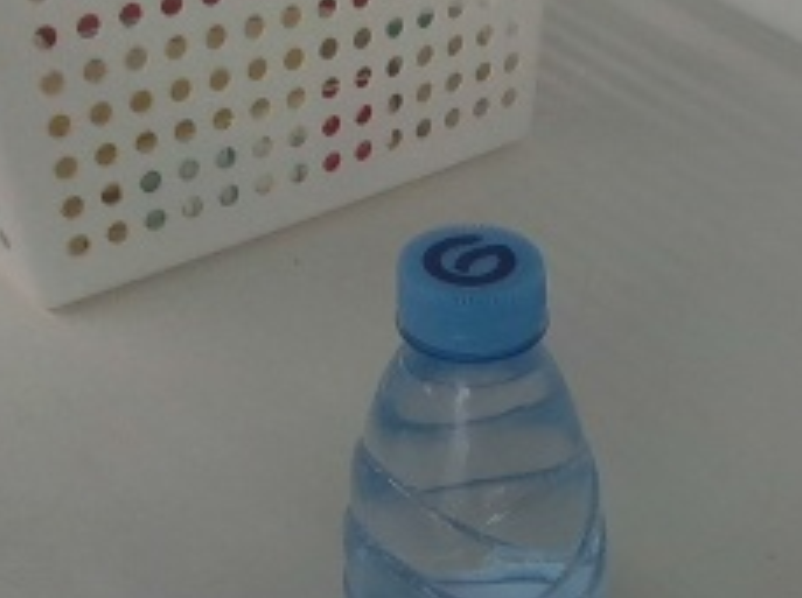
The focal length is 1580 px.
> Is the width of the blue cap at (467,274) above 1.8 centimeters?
yes
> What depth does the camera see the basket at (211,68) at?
That's 55.9 centimeters.
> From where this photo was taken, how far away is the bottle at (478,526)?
I'd say 34.7 centimeters.
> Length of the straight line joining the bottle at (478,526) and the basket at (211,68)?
It's about 29.0 centimeters.
